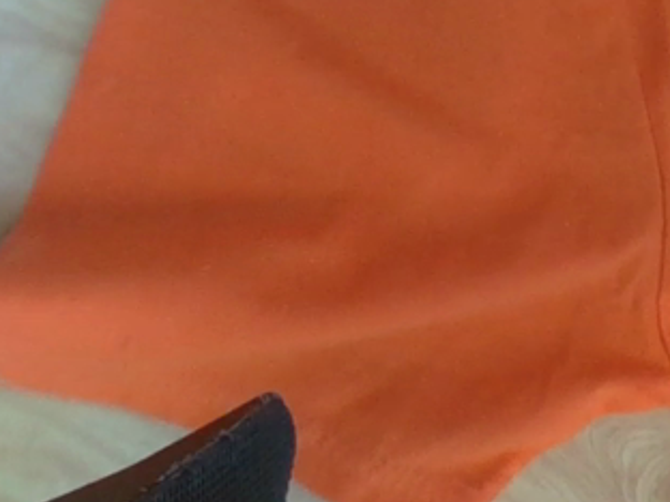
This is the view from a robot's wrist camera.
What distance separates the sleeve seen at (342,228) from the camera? 224 mm.
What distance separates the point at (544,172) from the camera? 225 mm.
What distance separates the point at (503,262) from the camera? 233 mm.
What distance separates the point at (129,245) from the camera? 218 mm.
